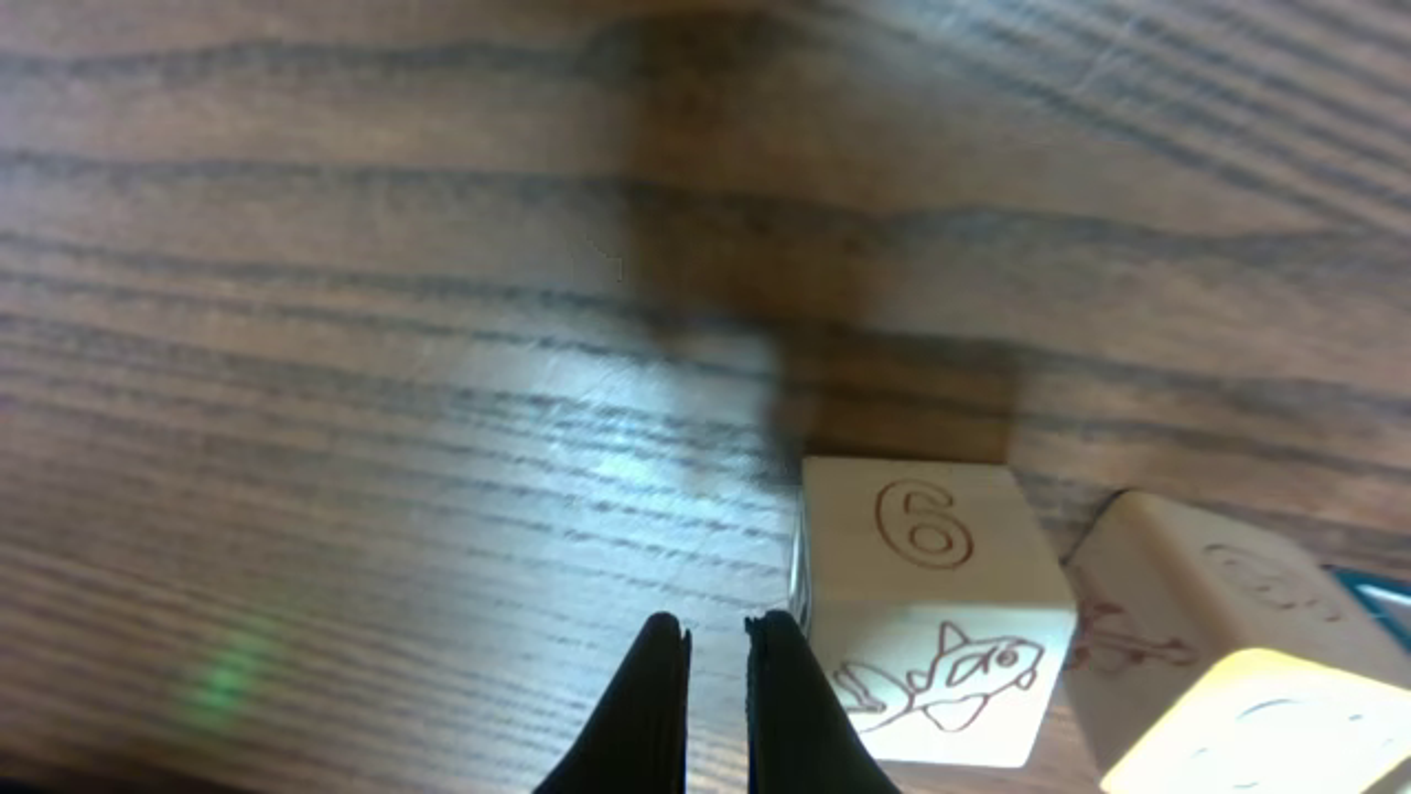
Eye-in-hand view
[request] Is the reddish-brown drawing at (929, 539) more than 1.1 inches wide, edge to edge?
[reply] No.
